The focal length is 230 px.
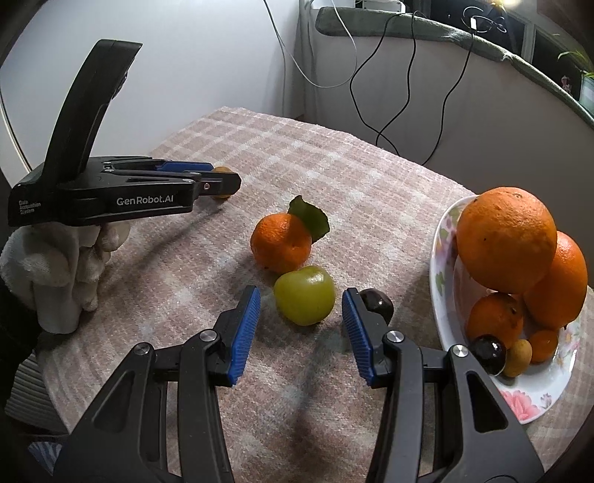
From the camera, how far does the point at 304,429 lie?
88 mm

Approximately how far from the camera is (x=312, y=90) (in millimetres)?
520

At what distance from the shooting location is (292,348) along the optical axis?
0.119m

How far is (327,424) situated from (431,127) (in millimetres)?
529

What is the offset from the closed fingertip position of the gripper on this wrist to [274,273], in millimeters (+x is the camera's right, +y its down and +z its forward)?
(-17, -11, 21)

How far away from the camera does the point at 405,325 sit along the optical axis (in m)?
0.123

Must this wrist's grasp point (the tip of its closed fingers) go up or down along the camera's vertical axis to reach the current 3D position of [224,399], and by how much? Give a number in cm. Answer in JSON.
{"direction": "down", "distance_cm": 5.5}

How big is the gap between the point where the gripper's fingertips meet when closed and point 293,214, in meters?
0.050

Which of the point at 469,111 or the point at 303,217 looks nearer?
the point at 303,217

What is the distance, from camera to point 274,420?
0.091 meters

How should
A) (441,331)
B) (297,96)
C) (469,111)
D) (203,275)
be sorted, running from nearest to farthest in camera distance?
1. (441,331)
2. (203,275)
3. (469,111)
4. (297,96)

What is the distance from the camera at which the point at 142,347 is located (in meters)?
0.063

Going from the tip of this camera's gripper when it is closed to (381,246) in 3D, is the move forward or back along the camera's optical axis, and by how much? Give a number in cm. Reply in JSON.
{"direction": "forward", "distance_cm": 3.0}

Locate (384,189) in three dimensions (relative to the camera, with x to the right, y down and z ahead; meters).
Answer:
(0.078, -0.042, 0.197)

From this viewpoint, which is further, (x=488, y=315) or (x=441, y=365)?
(x=488, y=315)

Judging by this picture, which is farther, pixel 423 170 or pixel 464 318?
pixel 423 170

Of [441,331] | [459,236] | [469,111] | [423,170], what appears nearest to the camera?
[441,331]

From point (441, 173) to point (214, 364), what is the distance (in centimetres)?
57.5

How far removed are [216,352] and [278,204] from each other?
0.138 meters

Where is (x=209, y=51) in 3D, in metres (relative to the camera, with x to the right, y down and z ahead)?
(-0.157, -0.321, 0.281)

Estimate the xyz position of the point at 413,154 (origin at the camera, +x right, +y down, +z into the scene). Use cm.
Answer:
(27.1, -19.0, 47.3)

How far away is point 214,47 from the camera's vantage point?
28.4 cm

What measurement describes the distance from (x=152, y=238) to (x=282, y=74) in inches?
19.03

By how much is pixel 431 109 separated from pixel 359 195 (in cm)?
36.1

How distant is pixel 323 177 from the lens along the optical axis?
20.9 cm

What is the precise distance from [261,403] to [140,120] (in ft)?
1.264

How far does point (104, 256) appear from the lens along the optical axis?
121 mm
